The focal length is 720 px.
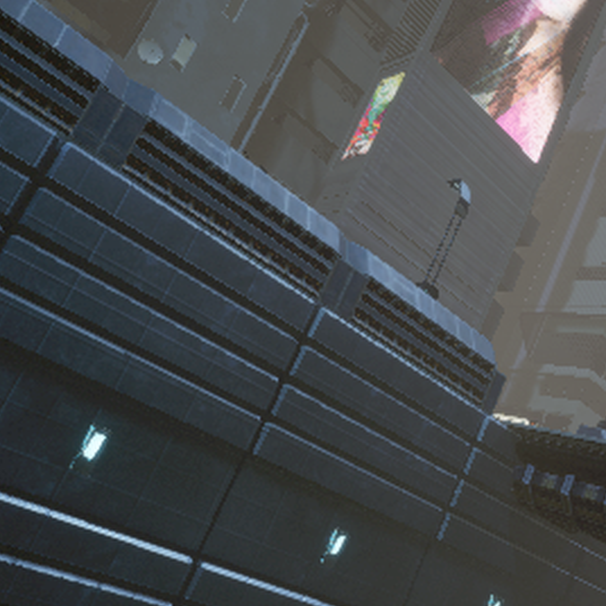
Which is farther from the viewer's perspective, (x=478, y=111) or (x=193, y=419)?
(x=478, y=111)

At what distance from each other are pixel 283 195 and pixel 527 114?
27087 millimetres

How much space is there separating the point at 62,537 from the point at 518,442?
1193 cm

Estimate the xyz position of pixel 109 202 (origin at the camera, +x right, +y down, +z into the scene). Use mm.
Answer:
(-3421, -1756, 13975)

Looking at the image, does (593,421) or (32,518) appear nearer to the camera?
(32,518)

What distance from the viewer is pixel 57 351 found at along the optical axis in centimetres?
1350

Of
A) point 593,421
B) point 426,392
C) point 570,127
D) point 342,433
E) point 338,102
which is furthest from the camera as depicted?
point 570,127

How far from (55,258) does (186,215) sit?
2775mm

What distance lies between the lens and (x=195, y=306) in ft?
48.5

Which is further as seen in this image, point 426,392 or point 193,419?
point 426,392

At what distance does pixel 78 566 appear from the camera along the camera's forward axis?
13620 millimetres

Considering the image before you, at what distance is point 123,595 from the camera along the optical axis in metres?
14.0

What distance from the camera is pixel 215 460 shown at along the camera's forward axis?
1520cm

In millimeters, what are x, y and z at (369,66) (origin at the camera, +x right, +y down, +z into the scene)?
(3269, -10678, 34116)

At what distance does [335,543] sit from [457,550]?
3.94 metres

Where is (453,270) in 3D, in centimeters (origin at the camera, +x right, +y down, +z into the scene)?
(703, -140, 3284)

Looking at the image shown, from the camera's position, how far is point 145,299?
14425mm

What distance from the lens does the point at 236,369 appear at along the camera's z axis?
15211 millimetres

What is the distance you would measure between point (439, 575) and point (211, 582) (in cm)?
662

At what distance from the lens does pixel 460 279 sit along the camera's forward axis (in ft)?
109

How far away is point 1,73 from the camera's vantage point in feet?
44.9

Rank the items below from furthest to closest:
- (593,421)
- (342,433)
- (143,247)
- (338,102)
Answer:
(593,421), (338,102), (342,433), (143,247)

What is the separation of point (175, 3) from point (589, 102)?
50.7 m
